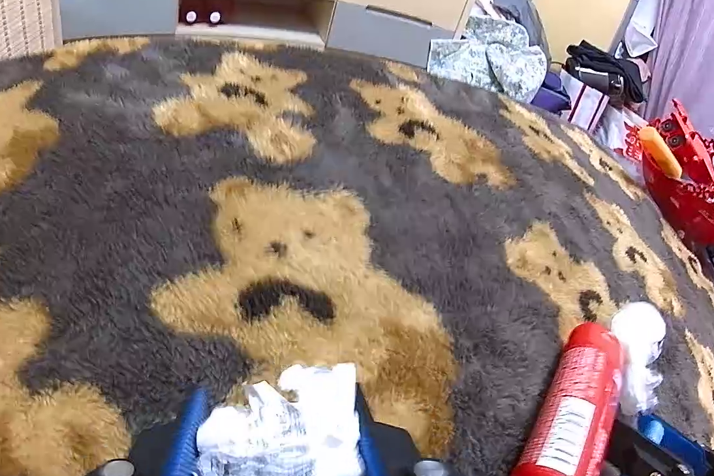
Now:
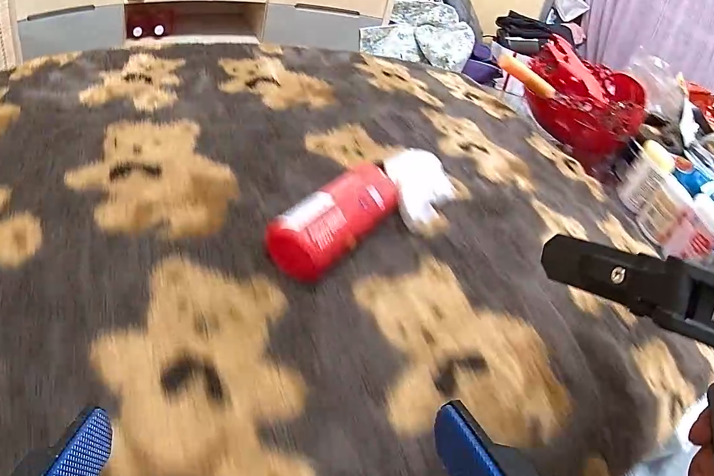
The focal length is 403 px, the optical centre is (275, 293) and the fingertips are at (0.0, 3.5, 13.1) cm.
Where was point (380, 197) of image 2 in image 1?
[620, 384]
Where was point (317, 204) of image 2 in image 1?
[582, 421]
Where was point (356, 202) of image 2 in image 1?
[607, 399]
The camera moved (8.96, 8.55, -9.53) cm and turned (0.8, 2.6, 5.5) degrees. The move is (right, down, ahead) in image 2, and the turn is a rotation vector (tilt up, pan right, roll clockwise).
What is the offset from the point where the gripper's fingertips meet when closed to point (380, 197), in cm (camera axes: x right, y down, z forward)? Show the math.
Match in image 1: (620, 384)
Lens distortion: too large to triangulate
Depth ≈ 22.7 cm
Right of the camera ≈ 6.2 cm
Down from the camera ≈ -5.7 cm
Offset = (right, down, depth) − fingertips = (6.2, -5.7, 22.7) − (0.0, 3.5, 13.1) = (6.2, -9.2, 9.6) cm
Is that point where the fingertips would close? no
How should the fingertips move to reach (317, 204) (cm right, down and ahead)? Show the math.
Match in image 1: (582, 421)
Lens distortion: too large to triangulate
Depth ≈ 20.8 cm
Right of the camera = (x − centre x) × depth / focal length = (317 − 275) × 20.8 / 403 = 2.2 cm
Down from the camera = (y − centre y) × depth / focal length = (204 − 293) × 20.8 / 403 = -4.6 cm
Offset = (right, down, depth) − fingertips = (2.2, -4.6, 20.8) − (0.0, 3.5, 13.1) = (2.2, -8.1, 7.7) cm
Is that point where the fingertips would close? no
